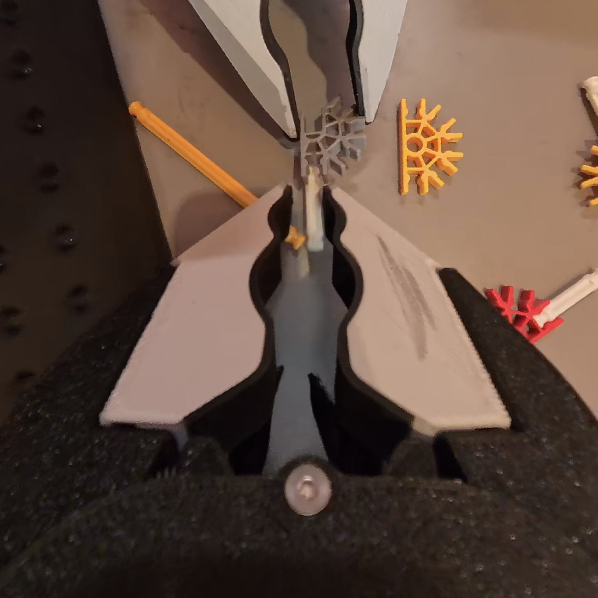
### From this vantage point, how far off is point <303, 232>?
Roughly 15.5 cm

### Less than 20 cm from the camera: is that where point <409, 179> is?
Yes

### In this image, is point <447, 75> over 30 cm away from the camera?
No

### how far away is point <551, 287> from the camera in this shot
Roughly 15.3 cm

